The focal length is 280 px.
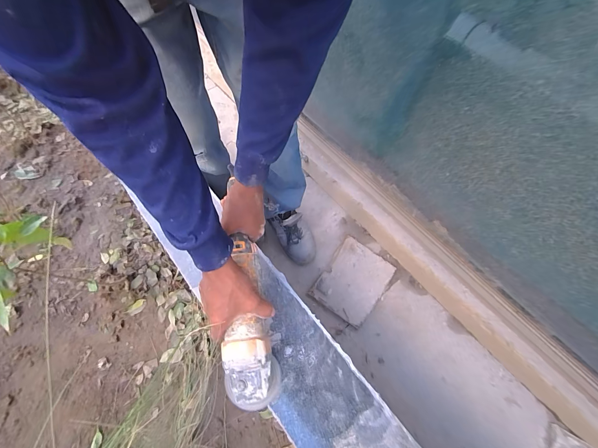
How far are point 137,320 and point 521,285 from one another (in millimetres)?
888

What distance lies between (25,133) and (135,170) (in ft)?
2.717

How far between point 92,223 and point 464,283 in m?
1.032

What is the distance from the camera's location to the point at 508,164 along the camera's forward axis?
525 mm

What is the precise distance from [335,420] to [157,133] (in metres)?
0.480

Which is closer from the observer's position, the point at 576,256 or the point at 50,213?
the point at 576,256

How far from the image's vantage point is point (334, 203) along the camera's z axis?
1041 millimetres

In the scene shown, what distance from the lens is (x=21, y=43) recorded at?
0.190 metres

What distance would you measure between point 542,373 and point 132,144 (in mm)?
1012

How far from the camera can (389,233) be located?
2.983 ft

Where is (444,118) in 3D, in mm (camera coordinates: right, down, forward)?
(294, -213, 567)

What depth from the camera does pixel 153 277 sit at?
0.627 m

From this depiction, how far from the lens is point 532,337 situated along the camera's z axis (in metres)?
0.717

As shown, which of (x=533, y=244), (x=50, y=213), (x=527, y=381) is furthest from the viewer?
(x=527, y=381)

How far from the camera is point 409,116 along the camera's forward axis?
0.636 m

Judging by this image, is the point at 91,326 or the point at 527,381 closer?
the point at 91,326

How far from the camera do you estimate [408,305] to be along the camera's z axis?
0.897 metres

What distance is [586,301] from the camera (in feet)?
1.826

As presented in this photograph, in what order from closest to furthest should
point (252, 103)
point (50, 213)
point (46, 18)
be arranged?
point (46, 18) < point (252, 103) < point (50, 213)

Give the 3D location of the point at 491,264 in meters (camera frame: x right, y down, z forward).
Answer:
(0.480, 0.100, 0.696)

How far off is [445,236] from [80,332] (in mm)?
914

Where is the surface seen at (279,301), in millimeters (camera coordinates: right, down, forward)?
(-38, 148, 522)

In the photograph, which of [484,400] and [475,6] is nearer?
[475,6]
